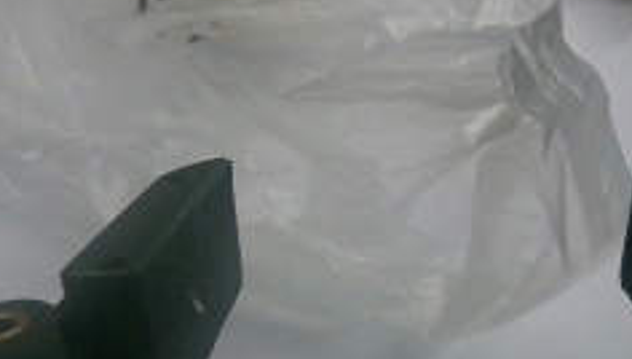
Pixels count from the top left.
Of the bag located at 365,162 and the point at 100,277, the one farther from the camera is the bag located at 365,162.
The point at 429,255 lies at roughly 220 millimetres from the camera.
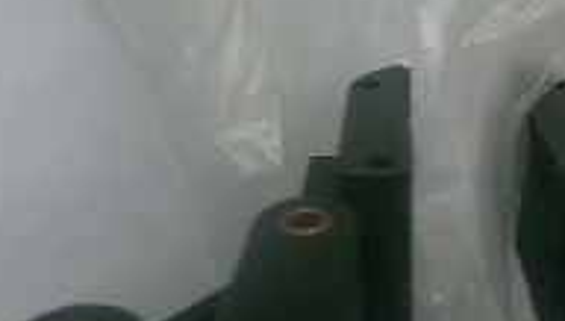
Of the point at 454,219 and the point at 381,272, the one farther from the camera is the point at 454,219.
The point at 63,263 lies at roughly 121 millimetres from the camera.
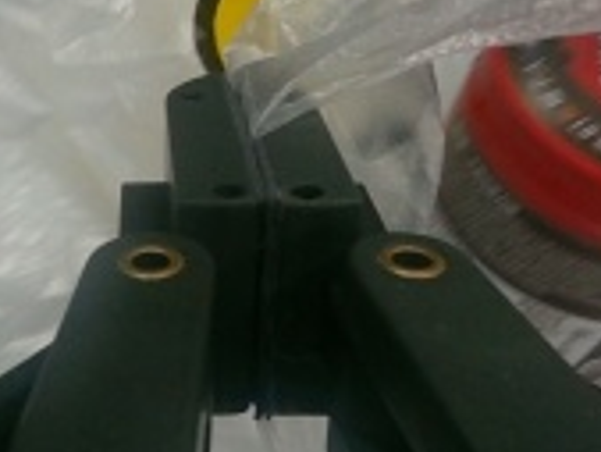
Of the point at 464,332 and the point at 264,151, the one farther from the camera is the point at 264,151.
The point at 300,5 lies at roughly 130 millimetres from the camera.
